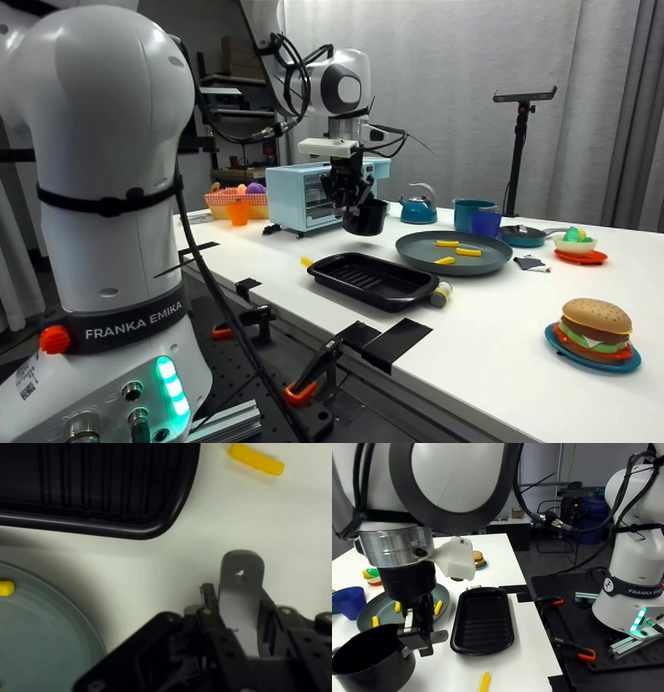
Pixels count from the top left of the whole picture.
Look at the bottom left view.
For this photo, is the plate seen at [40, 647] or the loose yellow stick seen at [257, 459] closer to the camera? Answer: the loose yellow stick
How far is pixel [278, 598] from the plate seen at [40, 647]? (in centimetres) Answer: 26.6 cm
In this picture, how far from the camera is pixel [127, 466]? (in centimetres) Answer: 22.7 cm
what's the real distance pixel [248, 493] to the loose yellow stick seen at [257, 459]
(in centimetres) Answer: 3.2 cm
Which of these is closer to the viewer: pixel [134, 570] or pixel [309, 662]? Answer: pixel [309, 662]
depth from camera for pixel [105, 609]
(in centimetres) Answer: 27.8 cm
